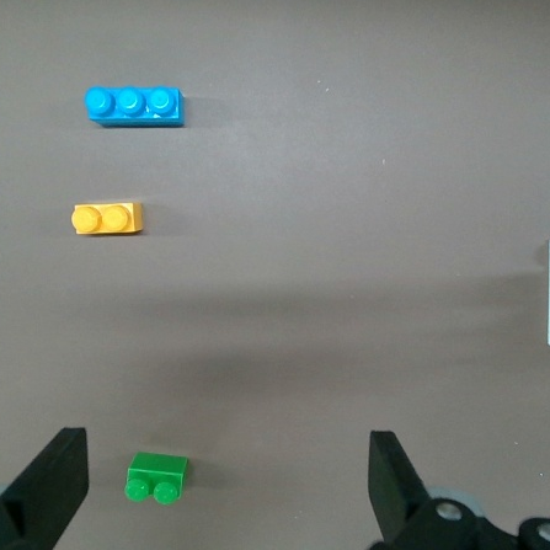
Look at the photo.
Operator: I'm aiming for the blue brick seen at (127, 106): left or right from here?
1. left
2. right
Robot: 1.
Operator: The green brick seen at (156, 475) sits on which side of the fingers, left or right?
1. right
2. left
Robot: 2.
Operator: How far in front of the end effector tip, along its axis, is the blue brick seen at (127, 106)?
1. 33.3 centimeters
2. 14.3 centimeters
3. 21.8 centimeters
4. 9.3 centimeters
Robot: 1.
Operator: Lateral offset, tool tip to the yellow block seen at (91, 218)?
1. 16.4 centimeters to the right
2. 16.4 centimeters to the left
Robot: 2.
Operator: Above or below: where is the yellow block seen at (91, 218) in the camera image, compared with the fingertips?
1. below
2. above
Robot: 2.
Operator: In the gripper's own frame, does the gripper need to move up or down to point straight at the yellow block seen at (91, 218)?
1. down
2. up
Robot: 2.
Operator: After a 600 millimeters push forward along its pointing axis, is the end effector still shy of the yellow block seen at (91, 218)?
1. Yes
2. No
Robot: 2.
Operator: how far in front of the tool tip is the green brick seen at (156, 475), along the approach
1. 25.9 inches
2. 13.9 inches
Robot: 2.
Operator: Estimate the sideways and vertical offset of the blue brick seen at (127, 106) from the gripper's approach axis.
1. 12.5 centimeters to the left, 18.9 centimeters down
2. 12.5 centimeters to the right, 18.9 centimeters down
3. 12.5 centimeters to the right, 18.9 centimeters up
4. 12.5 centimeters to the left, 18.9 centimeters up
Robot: 4.
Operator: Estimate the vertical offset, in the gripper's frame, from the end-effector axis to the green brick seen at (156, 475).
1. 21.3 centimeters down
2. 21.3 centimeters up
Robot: 1.
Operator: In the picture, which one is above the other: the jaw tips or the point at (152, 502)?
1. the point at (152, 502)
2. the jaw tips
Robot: 2.
